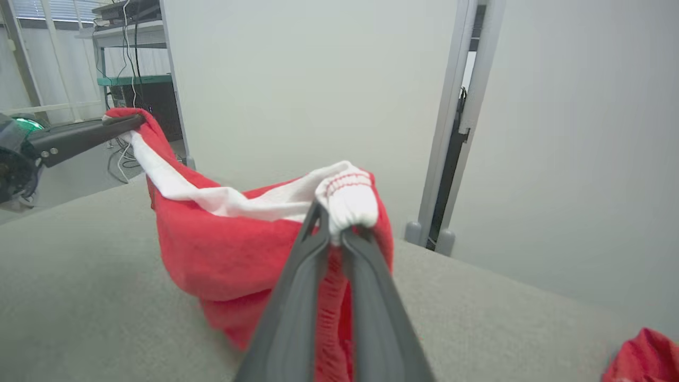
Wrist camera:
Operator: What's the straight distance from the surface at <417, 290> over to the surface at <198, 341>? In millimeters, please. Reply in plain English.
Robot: The Euclidean distance from the surface at <417, 290> to the surface at <198, 341> measures 233 mm.
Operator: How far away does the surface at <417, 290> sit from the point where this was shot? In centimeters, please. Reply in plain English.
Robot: The distance between the lens and the surface at <417, 290> is 30.6 cm.
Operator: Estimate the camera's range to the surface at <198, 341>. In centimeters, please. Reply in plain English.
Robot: The depth of the surface at <198, 341> is 22.8 cm.
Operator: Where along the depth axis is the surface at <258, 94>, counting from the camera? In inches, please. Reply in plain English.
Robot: From the viewpoint of this photo, the surface at <258, 94> is 32.9 in away.
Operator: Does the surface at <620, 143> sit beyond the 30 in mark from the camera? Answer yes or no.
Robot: No
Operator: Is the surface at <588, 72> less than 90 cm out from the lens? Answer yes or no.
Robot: Yes
